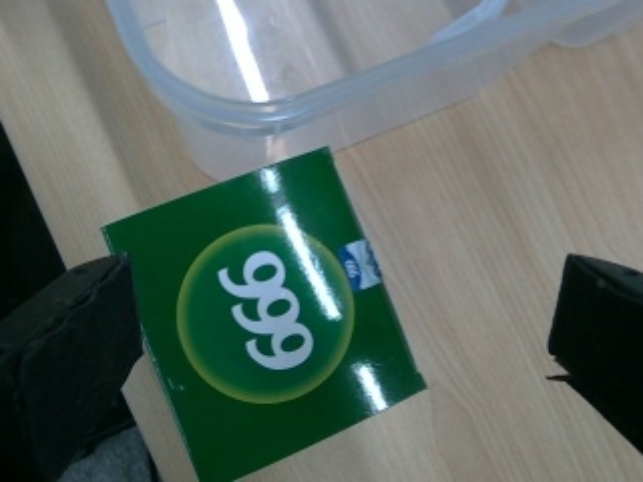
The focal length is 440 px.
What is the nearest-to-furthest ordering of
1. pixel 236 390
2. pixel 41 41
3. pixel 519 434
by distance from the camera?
pixel 236 390, pixel 41 41, pixel 519 434

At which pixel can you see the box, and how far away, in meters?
[264, 314], 0.132 meters

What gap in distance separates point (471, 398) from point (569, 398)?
0.06m

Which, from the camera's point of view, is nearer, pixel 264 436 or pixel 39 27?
pixel 264 436

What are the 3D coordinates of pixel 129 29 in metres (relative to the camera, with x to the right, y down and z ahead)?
(-0.052, -0.058, 0.116)

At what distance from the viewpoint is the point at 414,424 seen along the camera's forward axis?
22.2cm

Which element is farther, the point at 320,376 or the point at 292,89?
the point at 292,89

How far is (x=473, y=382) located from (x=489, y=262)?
64mm

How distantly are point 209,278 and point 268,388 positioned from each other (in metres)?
0.04

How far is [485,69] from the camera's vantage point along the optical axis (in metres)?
0.24

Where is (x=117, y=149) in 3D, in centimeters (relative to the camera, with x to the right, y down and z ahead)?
(-9.9, -4.4, 20.7)

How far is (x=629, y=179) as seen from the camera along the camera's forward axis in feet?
0.85

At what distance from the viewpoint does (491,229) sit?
0.785ft

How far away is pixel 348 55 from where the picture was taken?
0.777ft

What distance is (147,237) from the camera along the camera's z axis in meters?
0.13

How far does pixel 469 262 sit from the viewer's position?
23.5cm

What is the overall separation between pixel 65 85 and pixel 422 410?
239 mm

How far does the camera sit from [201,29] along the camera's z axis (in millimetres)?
223
